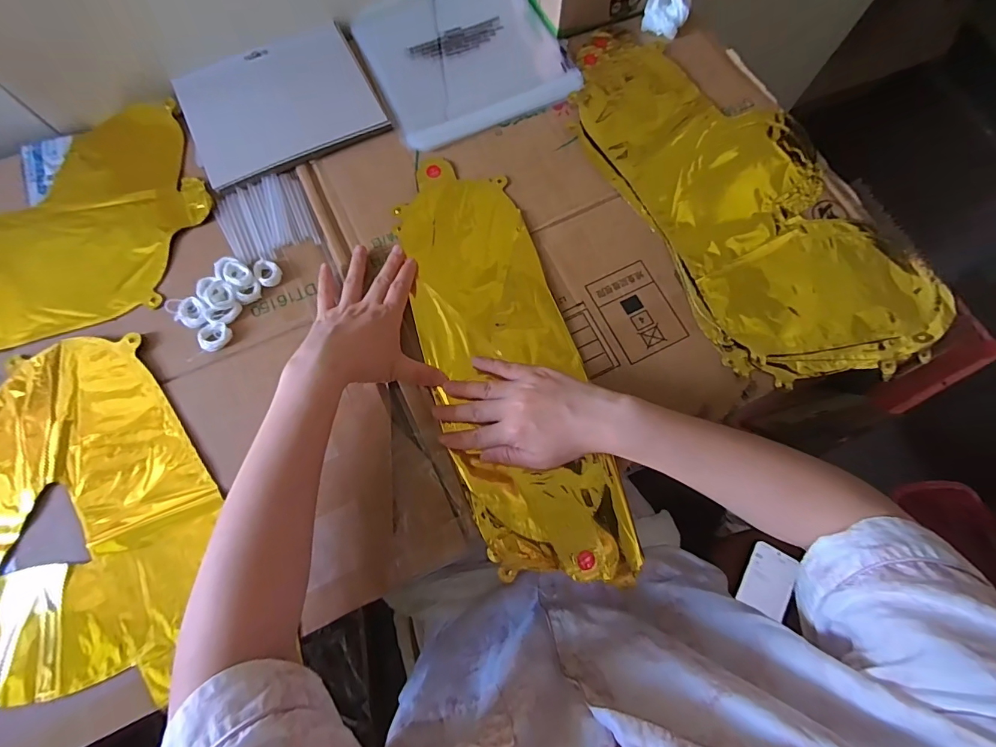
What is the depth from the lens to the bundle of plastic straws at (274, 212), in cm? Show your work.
Edges: (221, 231), (308, 201)
True span across the view ≈ 9.5 cm
Apparent span = √((308 - 221)² + (231 - 201)²) = 92 px
Focal length ≈ 440 px
Distance = focal length × true span / apparent span = 440 × 9.5 / 92 = 45.4 cm
